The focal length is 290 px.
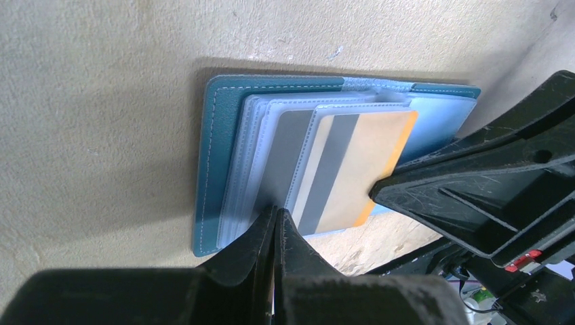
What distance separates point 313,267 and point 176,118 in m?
0.071

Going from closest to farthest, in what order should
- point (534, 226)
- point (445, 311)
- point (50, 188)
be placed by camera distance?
point (445, 311)
point (50, 188)
point (534, 226)

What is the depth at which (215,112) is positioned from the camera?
4.10 inches

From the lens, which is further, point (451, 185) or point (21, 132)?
point (451, 185)

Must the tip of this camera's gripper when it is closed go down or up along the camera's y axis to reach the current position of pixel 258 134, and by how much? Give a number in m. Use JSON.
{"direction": "up", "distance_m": 0.036}

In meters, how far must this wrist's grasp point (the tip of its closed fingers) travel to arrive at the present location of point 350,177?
0.042

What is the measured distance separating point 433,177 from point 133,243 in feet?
0.499

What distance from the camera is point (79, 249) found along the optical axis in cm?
12.2

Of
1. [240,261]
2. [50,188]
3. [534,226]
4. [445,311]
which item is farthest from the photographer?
[534,226]

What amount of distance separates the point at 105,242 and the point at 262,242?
78mm

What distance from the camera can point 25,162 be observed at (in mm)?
91

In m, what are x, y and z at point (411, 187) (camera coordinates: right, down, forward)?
(0.065, 0.012, 0.158)

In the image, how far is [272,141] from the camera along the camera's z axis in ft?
0.379

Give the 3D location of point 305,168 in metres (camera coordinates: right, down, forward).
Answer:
(0.006, 0.001, 0.133)

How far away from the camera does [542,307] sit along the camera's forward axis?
0.343m

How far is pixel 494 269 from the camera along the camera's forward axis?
39.8 centimetres

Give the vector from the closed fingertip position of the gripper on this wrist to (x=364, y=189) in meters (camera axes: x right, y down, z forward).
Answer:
(0.048, -0.011, 0.015)

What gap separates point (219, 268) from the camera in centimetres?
7.3

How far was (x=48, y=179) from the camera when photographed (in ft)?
0.321

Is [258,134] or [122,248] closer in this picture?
[258,134]

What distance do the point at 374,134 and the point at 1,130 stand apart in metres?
0.133

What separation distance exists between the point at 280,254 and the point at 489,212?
0.440ft

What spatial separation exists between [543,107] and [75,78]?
206 mm

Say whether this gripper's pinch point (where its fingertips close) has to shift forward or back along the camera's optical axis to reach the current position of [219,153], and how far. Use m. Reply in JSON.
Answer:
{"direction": "back", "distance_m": 0.033}

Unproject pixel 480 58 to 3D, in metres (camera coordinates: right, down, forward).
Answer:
(0.109, -0.062, 0.167)

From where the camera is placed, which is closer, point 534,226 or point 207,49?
point 207,49

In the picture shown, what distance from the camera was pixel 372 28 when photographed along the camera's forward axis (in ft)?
0.393
